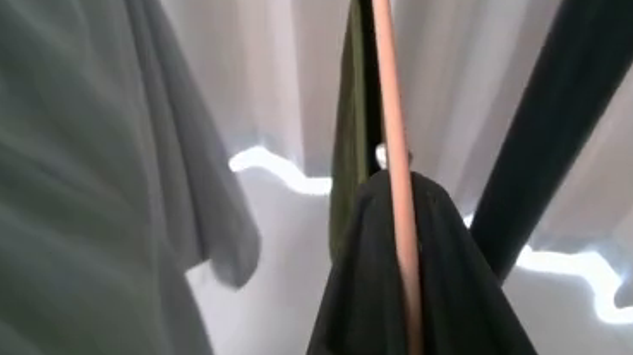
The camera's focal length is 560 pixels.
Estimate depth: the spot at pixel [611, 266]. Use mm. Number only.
1192
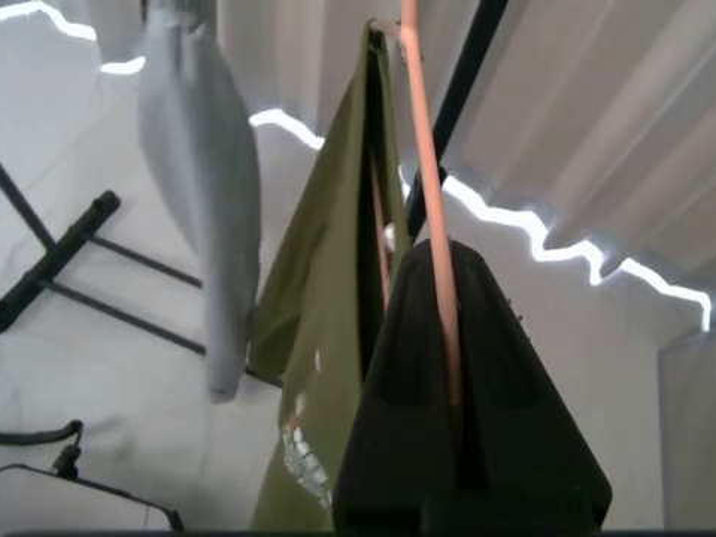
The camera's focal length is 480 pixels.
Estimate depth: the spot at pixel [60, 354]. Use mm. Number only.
1060
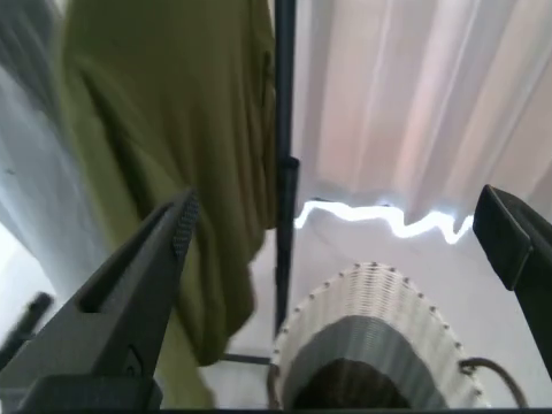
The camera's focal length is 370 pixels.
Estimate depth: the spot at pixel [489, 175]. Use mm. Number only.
1228
